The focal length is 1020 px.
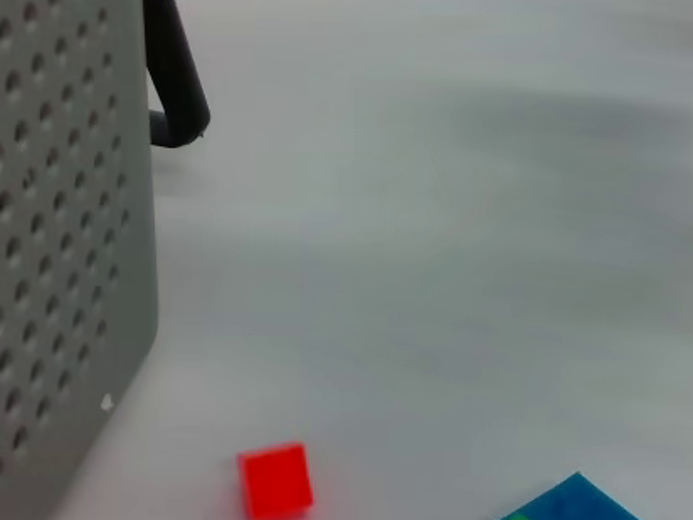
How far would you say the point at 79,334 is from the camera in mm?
241

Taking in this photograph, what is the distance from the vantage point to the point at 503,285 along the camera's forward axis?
0.350 m

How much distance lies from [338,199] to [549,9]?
0.887 ft

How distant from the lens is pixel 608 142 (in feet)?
1.481

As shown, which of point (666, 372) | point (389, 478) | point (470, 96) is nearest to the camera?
point (389, 478)

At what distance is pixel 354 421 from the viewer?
0.943ft

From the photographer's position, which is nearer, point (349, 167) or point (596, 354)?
point (596, 354)

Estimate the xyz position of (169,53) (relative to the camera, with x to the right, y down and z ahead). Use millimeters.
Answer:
(-61, -72, 363)

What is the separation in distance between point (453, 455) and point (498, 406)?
0.026m

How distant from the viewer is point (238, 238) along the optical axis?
14.67 inches

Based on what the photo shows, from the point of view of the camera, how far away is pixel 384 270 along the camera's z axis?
14.04 inches

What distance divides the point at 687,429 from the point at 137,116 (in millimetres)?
173

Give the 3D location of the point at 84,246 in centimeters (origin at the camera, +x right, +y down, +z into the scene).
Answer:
(-5.9, -0.3, 23.7)

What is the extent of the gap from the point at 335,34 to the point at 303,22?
0.025 m

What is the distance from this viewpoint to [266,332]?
12.73 inches

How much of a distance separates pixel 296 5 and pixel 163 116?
23.3 centimetres

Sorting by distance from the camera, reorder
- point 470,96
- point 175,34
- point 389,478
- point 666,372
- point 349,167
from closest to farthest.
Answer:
point 389,478, point 666,372, point 175,34, point 349,167, point 470,96

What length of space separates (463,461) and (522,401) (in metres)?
0.033

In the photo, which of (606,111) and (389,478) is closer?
(389,478)

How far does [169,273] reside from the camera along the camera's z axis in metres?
0.352

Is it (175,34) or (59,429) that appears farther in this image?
(175,34)

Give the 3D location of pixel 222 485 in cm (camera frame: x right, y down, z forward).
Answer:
(-3.2, 5.8, 26.5)

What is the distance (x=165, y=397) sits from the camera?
11.65 inches
